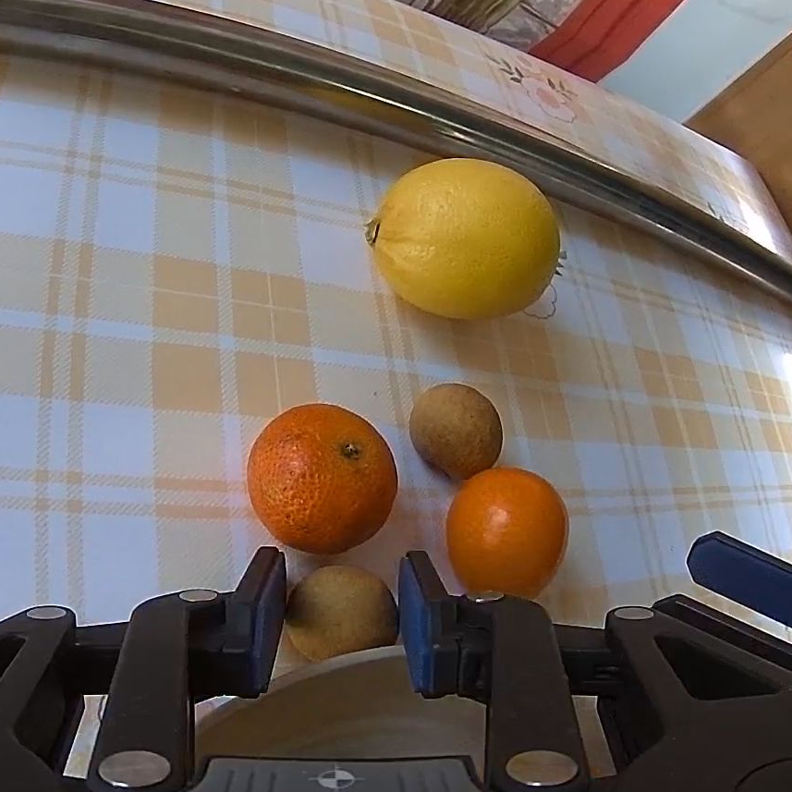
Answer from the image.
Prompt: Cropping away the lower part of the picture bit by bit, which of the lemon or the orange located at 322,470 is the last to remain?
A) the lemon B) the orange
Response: A

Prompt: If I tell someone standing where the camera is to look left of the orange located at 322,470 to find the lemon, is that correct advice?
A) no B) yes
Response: A

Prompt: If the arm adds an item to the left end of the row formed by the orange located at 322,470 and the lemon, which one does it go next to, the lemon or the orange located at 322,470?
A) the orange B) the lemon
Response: A

